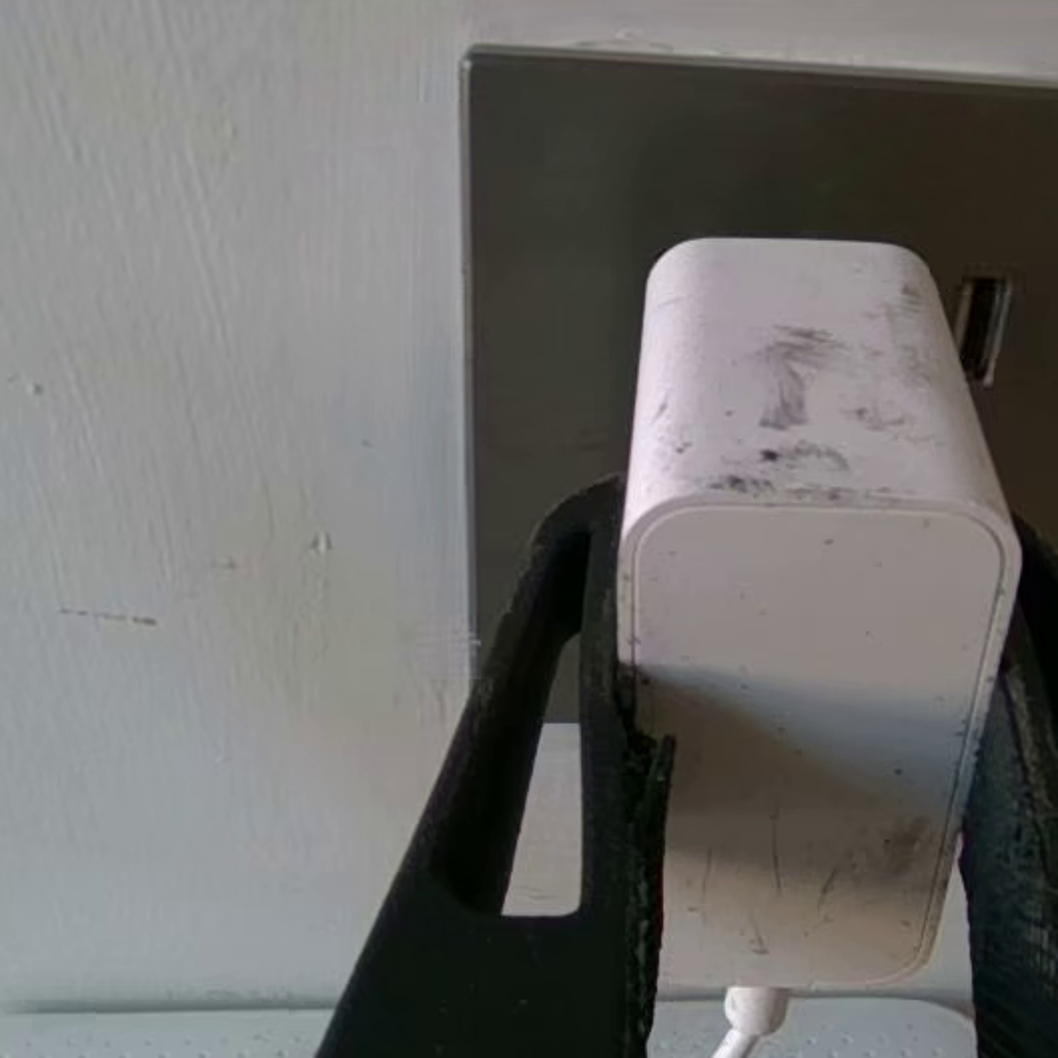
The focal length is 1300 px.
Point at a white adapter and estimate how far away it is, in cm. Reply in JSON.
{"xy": [820, 550], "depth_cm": 9.6}
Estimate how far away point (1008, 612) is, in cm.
10.0
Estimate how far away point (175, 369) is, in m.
0.16
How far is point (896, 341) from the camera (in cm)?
11.4
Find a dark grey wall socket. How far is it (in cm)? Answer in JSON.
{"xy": [1050, 189], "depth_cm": 14.5}
